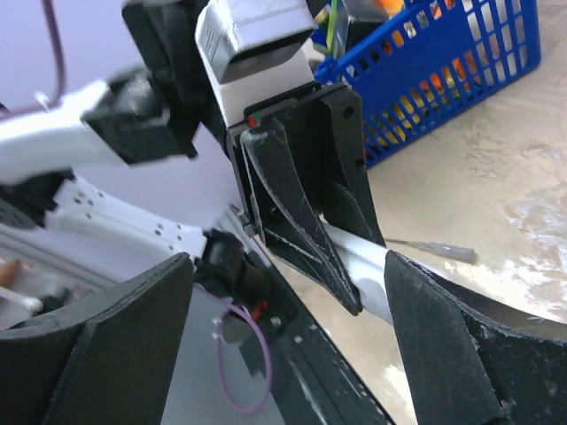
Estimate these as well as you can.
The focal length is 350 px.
the surface at (41,242) vs the surface at (372,379) closest = The surface at (372,379).
the surface at (394,131) vs the surface at (423,303) closest = The surface at (423,303).
the surface at (368,24) vs the surface at (302,329) closest = The surface at (368,24).
the surface at (201,348) / the surface at (423,303) distance = 60.1 cm.
